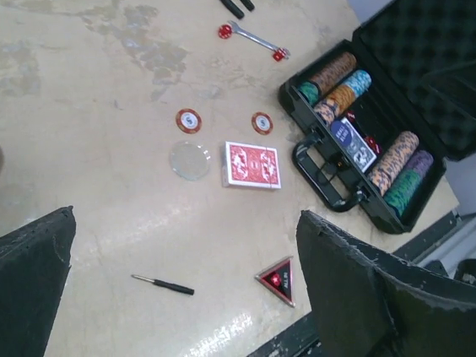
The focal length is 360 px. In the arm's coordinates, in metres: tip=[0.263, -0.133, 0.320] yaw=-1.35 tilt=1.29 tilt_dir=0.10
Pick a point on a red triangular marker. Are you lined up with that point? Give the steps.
Red triangular marker: pixel (273, 277)
Spot straight below the gripper: (89, 284)
Gap right in the image ≈ 0.245 m
Gap up in the image ≈ 0.019 m
Image right, in the arm's axes = (cos(yaw), sin(yaw)) = (cos(-1.35), sin(-1.35)) = (0.219, -0.976)
Image up, in the arm's axes = (-sin(yaw), cos(yaw)) = (0.976, 0.219)
Move = gap right × image right + gap up × image up = 0.245 × (0.219, -0.976) + 0.019 × (0.976, 0.219) = (0.072, -0.235) m
Target = tip + move = (0.263, -0.133) + (0.072, -0.235) = (0.335, -0.368) m
Length of the move = √(0.072² + (-0.235)²) = 0.246 m
Lined up (within 0.02 m)? 0.246 ≥ 0.02, so no
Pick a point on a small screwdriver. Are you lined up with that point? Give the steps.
Small screwdriver: pixel (178, 289)
Spot straight below the gripper: (89, 284)
Gap right in the image ≈ 0.106 m
Gap up in the image ≈ -0.001 m
Image right, in the arm's axes = (cos(yaw), sin(yaw)) = (cos(-1.35), sin(-1.35)) = (0.219, -0.976)
Image up, in the arm's axes = (-sin(yaw), cos(yaw)) = (0.976, 0.219)
Move = gap right × image right + gap up × image up = 0.106 × (0.219, -0.976) + (-0.001) × (0.976, 0.219) = (0.022, -0.104) m
Target = tip + move = (0.263, -0.133) + (0.022, -0.104) = (0.285, -0.237) m
Length of the move = √(0.022² + (-0.104)²) = 0.106 m
Lined up (within 0.02 m)? 0.106 ≥ 0.02, so no
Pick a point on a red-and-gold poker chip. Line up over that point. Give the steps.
Red-and-gold poker chip: pixel (188, 121)
Spot straight below the gripper: (89, 284)
Gap right in the image ≈ 0.112 m
Gap up in the image ≈ 0.232 m
Image right, in the arm's axes = (cos(yaw), sin(yaw)) = (cos(-1.35), sin(-1.35)) = (0.219, -0.976)
Image up, in the arm's axes = (-sin(yaw), cos(yaw)) = (0.976, 0.219)
Move = gap right × image right + gap up × image up = 0.112 × (0.219, -0.976) + 0.232 × (0.976, 0.219) = (0.251, -0.059) m
Target = tip + move = (0.263, -0.133) + (0.251, -0.059) = (0.514, -0.192) m
Length of the move = √(0.251² + (-0.059)²) = 0.258 m
Lined up before the move (within 0.02 m)? 0.258 ≥ 0.02, so no
